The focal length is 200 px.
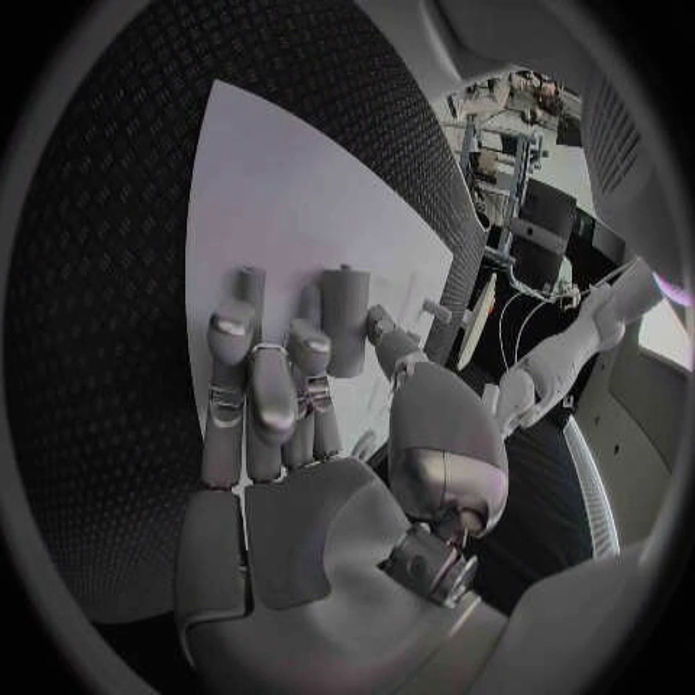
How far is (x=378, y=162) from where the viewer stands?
12.7cm

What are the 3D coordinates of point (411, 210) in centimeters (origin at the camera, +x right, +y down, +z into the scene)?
(7.2, -11.5, 17.8)

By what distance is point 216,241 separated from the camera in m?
0.08

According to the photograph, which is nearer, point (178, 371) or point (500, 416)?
point (178, 371)

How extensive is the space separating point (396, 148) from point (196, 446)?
0.834ft

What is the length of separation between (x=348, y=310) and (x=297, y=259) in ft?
0.14

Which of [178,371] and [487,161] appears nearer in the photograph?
[178,371]

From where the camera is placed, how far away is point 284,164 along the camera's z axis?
86 mm

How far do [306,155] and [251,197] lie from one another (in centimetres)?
3.9

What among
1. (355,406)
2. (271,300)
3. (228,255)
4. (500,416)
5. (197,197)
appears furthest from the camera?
(500,416)

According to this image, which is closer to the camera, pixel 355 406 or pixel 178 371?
pixel 178 371

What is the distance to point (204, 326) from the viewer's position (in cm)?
9.4

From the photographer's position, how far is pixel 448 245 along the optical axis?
288mm

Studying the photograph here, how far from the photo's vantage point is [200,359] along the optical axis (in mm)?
96

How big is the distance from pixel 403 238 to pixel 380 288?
5.1cm

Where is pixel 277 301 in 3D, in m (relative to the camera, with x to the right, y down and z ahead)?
(-0.043, -0.023, 0.120)

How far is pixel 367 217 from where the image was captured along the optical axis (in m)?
0.14

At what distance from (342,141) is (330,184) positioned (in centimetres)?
2.7

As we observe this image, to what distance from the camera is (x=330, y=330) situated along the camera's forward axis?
0.447ft

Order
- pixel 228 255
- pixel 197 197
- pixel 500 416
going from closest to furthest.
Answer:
pixel 197 197
pixel 228 255
pixel 500 416

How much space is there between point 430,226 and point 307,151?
0.625 ft

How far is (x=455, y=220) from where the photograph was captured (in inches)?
10.87

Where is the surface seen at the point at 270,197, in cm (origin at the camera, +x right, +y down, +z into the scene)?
(-4.0, -6.6, 9.0)
